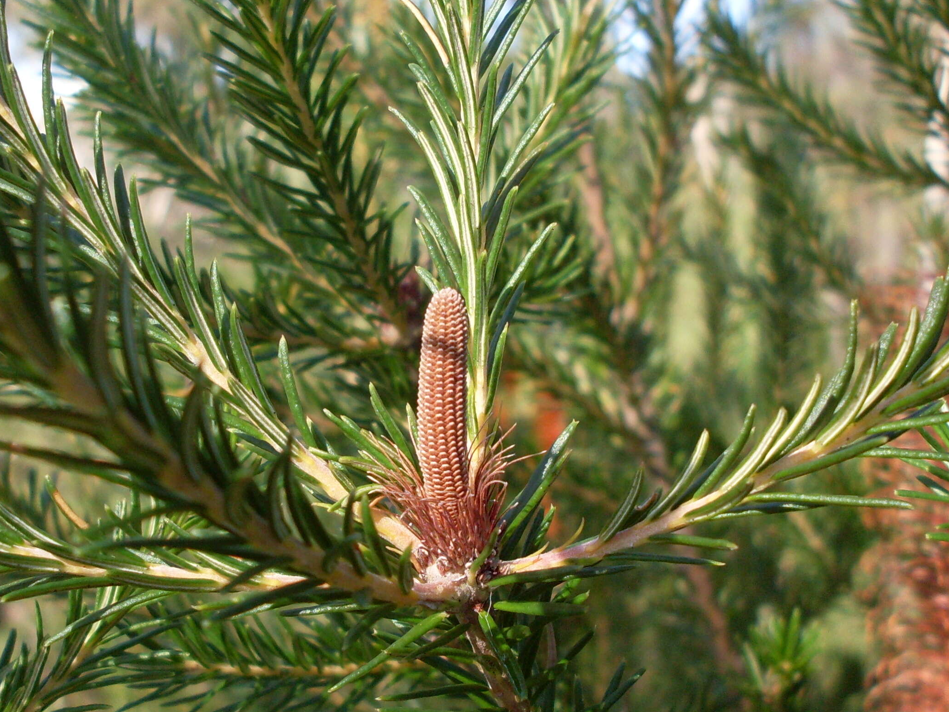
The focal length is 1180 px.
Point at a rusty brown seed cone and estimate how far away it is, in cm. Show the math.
Pixel: (447, 453)
Opposite edges: (444, 289), (452, 573)
Apparent span = √((452 − 444)² + (573 − 289)²) = 284 px
Physical span ≈ 4.4 cm
Depth = focal length × physical span ÷ apparent span = 1180 × 4.4 ÷ 284 = 18.3 cm
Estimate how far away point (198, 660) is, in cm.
23.7
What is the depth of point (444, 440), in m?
0.182
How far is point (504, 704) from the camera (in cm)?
18.7
